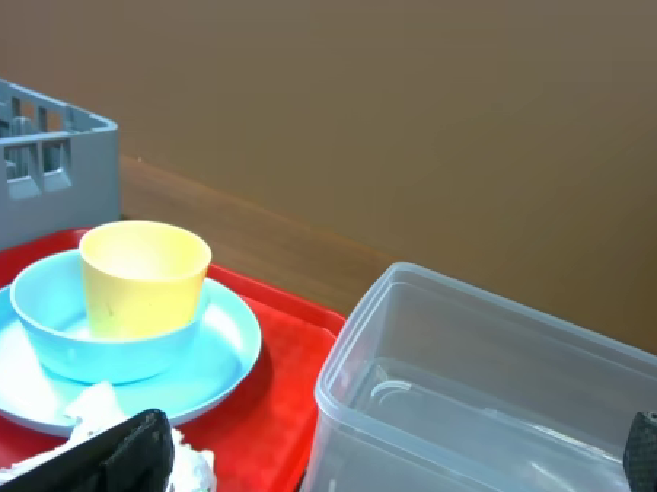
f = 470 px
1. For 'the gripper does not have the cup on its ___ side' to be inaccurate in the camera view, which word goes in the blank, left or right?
left
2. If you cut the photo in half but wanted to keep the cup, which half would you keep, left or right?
left
